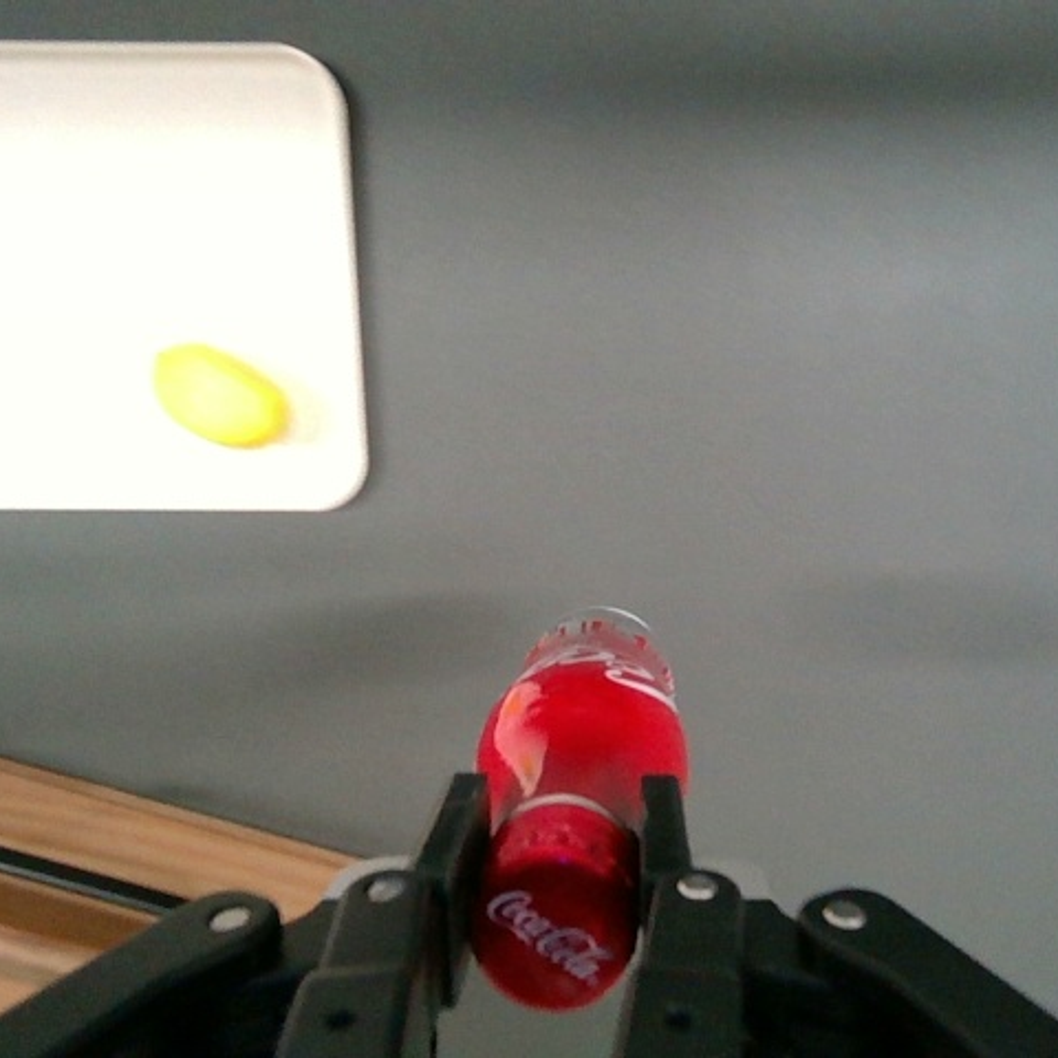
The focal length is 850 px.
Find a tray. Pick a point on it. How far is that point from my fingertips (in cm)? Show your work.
Where the fingertips would meet: at (551, 822), depth ≈ 15.5 cm
Tray: at (23, 199), depth ≈ 48.8 cm
Ahead = object depth − fingertip depth = 48.8 − 15.5 = 33.3 cm
Right of the fingertips ≈ -32.8 cm
Down from the fingertips ≈ -24.6 cm
Distance = √(ahead² + right² + down²) = √(33.3² + (-32.8)² + (-24.6)²) = 52.8 cm
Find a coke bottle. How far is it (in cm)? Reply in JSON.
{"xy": [576, 823], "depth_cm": 13.0}
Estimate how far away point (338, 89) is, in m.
0.476
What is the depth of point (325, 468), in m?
0.526
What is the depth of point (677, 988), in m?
0.081
